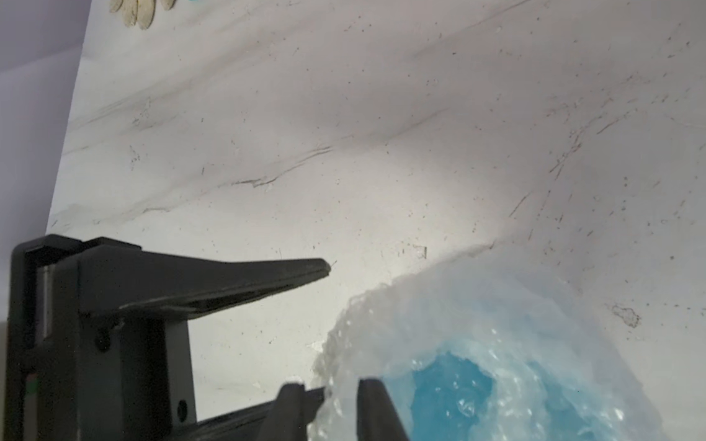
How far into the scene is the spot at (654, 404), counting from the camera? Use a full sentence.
As far as I can tell, the spot at (654, 404) is 26.6 cm from the camera.

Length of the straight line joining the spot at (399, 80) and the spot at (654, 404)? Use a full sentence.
The actual distance between the spot at (399, 80) and the spot at (654, 404) is close to 25.1 cm.

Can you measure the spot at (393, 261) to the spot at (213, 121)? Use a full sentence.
A string stretched from the spot at (393, 261) to the spot at (213, 121) would measure 23.9 cm.

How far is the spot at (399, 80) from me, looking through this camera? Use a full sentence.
The spot at (399, 80) lies at roughly 33.0 cm from the camera.

